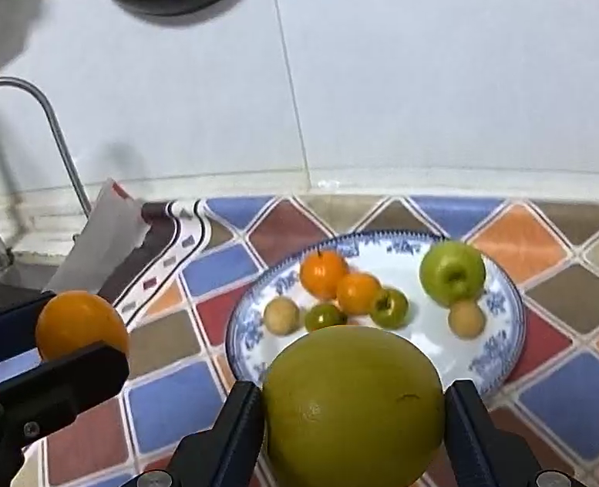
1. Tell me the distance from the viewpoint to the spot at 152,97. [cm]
The spot at 152,97 sits about 48 centimeters away.
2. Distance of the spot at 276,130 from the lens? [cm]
The camera is 46 centimeters from the spot at 276,130.
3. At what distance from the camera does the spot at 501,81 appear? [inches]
The camera is 14 inches from the spot at 501,81.
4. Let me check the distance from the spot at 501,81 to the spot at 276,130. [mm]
Approximately 216 millimeters.
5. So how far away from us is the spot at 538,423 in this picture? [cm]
Estimated at 24 centimeters.
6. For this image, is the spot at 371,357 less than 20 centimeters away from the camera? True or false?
true
